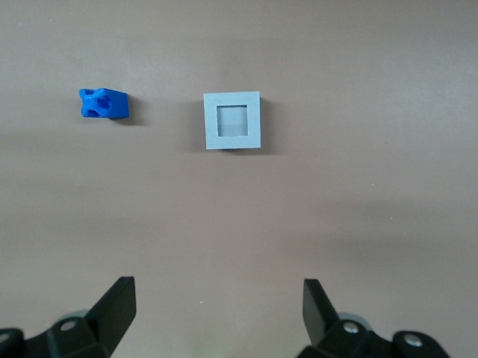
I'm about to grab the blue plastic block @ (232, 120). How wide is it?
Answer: approximately 8.9 cm
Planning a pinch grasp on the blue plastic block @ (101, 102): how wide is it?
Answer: approximately 4.7 cm
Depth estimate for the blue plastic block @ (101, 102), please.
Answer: approximately 47.6 cm
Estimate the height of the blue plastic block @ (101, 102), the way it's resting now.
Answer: approximately 8.7 cm
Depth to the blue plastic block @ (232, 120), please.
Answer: approximately 47.9 cm
